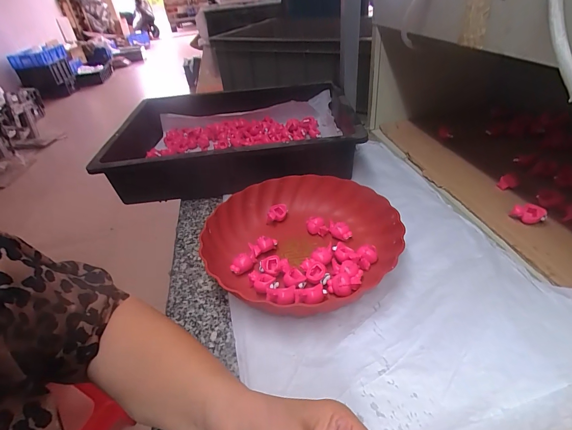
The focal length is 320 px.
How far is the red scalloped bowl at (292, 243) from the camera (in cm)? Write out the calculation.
Endpoints: (199, 245), (405, 245)
True size ~ 27.6 cm
Size in the image = 405 - 199 = 206 px
Distance = focal length * true size / size in the image = 320 * 27.6 / 206 = 42.9 cm
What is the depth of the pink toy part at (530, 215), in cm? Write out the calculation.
Endpoints: (512, 208), (545, 219)
True size ~ 4.7 cm
Size in the image = sqrt((545 - 512)**2 + (219 - 208)**2) = 35 px
Distance = focal length * true size / size in the image = 320 * 4.7 / 35 = 43.0 cm
